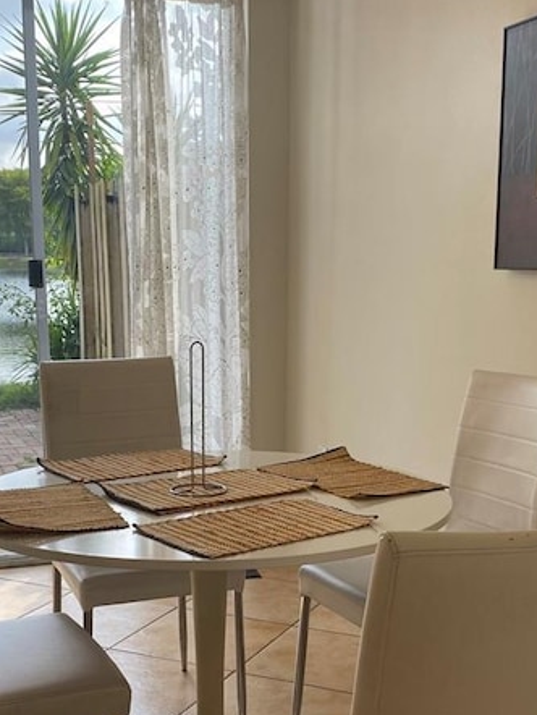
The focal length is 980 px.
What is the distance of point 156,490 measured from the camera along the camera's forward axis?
2.12 m

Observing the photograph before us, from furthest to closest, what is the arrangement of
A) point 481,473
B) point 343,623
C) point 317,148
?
point 317,148
point 343,623
point 481,473

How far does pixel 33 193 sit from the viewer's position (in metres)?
3.90

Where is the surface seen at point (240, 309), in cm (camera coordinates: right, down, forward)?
(-12, -19, 404)

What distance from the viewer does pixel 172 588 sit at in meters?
2.41

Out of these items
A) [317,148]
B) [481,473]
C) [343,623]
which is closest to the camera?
[481,473]

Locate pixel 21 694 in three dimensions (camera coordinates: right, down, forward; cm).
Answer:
(-45, 61, 171)

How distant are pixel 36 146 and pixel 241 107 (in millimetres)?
817

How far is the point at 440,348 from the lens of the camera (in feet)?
10.2

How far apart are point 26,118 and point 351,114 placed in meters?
1.25

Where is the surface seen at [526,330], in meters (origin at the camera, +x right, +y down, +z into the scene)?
(0.70, -0.07, 2.69)

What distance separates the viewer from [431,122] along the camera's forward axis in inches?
124

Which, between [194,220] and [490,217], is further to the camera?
[194,220]

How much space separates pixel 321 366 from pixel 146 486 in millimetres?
1845

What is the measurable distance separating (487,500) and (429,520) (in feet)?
2.17

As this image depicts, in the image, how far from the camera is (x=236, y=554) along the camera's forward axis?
1643mm

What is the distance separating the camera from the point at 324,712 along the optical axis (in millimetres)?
2646

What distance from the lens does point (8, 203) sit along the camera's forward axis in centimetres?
387

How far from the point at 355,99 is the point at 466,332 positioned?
43.7 inches

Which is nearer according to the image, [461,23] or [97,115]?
[461,23]

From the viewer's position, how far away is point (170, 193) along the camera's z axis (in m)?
3.94

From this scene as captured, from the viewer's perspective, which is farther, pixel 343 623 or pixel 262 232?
pixel 262 232

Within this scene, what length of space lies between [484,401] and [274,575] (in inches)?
62.4
